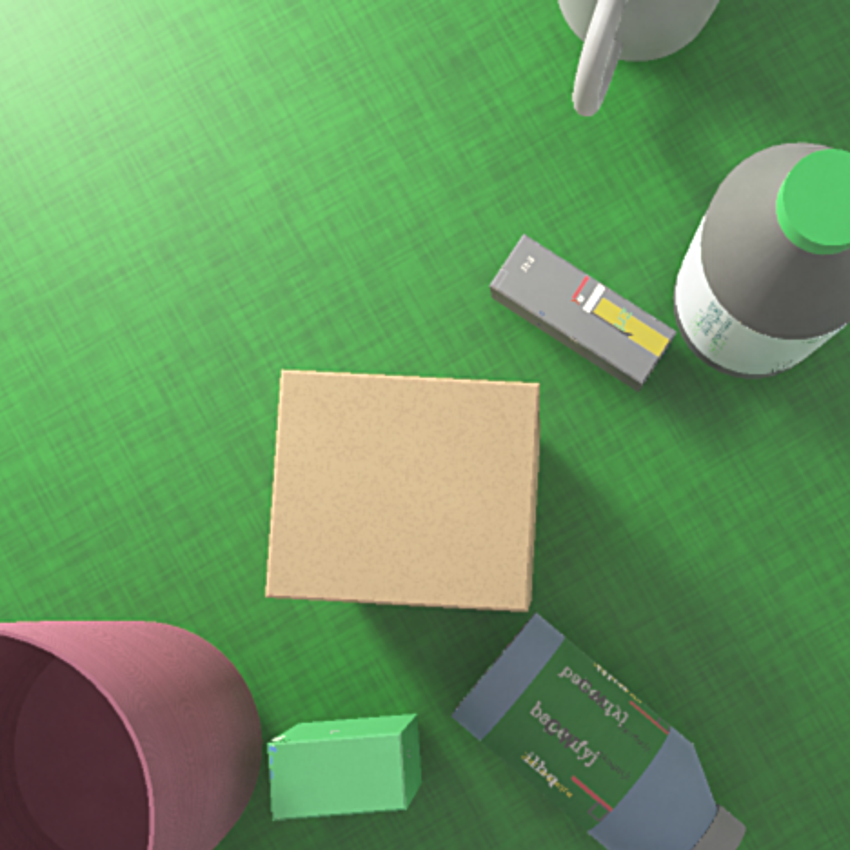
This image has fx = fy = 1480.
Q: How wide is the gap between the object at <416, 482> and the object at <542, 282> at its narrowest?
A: Approx. 1.5 inches
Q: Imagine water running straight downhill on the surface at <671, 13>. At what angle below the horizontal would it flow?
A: Approx. 87°
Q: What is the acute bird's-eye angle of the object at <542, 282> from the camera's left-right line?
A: Approx. 33°
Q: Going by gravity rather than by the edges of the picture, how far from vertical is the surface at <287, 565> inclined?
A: Approx. 90°
